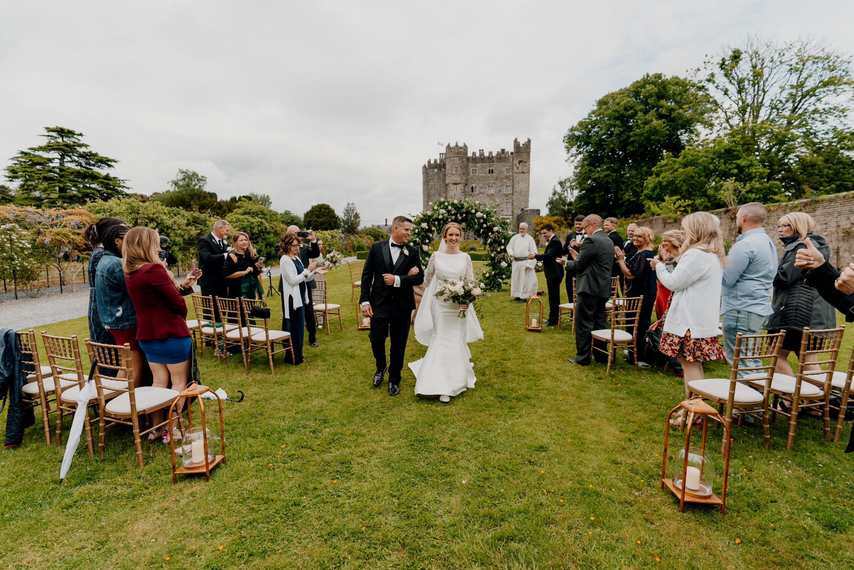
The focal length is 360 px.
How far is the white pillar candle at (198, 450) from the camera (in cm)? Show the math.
Edges: (197, 439), (198, 463)
Physical span ≈ 21.5 cm
Span in the image = √((198 − 197)² + (463 − 439)²) = 24 px
Distance from the camera = focal length × physical span ÷ span in the image = 360 × 21.5 ÷ 24 = 322.5 cm
